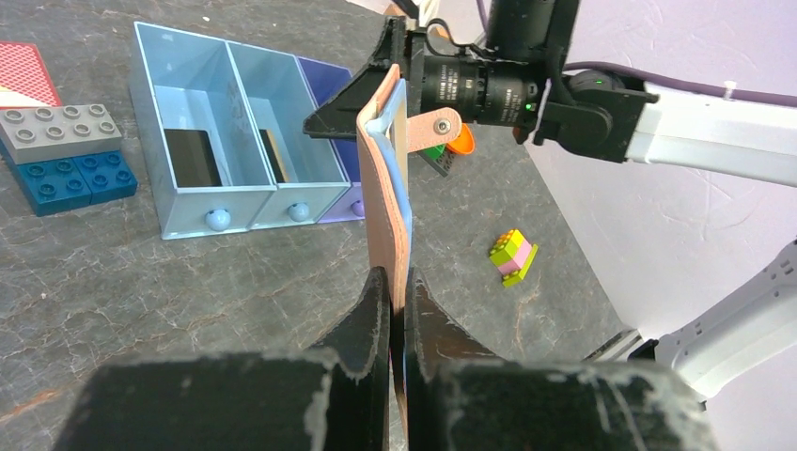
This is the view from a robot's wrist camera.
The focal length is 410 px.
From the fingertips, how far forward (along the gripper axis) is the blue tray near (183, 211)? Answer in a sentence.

The remaining forward travel before the fingers are even with the blue tray near (183, 211) is 12.2 centimeters.

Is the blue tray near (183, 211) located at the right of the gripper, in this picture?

No.

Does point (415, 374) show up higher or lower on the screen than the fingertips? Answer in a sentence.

Point (415, 374) is lower in the image.

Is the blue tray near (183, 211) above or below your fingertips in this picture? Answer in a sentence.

In the picture, the blue tray near (183, 211) is above the fingertips.

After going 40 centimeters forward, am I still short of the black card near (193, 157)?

No.

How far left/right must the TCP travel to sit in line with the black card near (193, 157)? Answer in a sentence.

The lateral move that lines the hand up with the black card near (193, 157) is 19.3 centimeters to the left.

